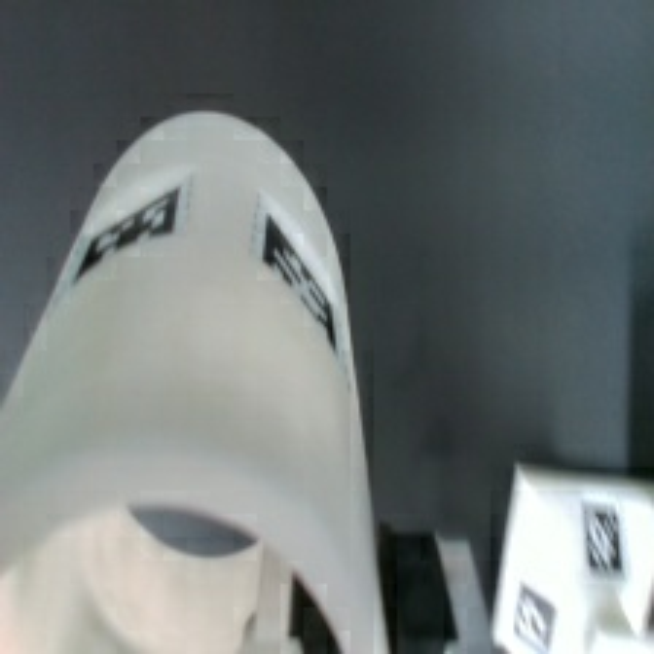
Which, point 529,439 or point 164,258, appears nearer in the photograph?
point 164,258

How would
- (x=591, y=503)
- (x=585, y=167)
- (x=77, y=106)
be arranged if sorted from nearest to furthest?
(x=77, y=106) → (x=585, y=167) → (x=591, y=503)

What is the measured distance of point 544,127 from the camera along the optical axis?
0.23m

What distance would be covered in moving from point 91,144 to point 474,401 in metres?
0.20

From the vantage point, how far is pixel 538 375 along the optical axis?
25.1cm

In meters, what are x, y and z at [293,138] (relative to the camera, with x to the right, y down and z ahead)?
(-0.018, -0.050, 0.222)

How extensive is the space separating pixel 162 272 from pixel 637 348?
0.26 meters

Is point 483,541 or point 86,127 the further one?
point 483,541

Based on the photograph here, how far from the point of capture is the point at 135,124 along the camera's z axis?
0.706 feet

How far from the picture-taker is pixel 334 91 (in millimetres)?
220

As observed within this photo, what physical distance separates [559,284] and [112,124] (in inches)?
8.93

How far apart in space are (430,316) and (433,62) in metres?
0.07

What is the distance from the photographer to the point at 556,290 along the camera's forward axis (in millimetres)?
244

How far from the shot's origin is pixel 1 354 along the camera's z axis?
0.749ft

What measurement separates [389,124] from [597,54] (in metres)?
0.10

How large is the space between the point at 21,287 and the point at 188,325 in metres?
0.19

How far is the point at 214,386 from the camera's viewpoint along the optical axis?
0.07 meters

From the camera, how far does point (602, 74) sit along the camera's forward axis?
0.746ft

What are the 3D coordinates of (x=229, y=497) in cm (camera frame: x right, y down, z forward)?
(-1.5, 1.5, 6.8)

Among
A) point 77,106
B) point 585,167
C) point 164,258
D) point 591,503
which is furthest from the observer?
point 591,503

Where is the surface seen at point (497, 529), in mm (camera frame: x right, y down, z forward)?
(95, 67, 265)

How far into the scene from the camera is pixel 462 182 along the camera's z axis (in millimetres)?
231

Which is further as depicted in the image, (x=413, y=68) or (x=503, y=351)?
(x=503, y=351)
